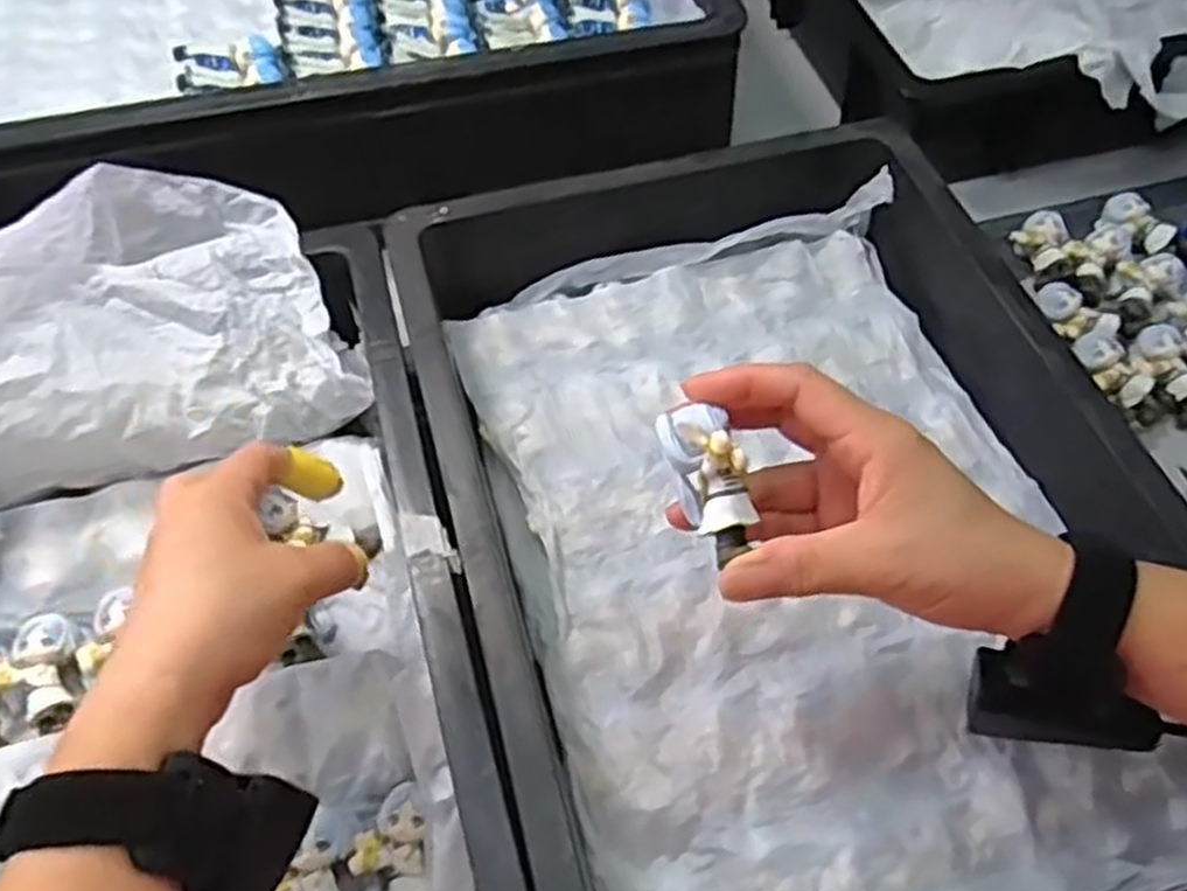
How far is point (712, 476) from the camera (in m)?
0.328
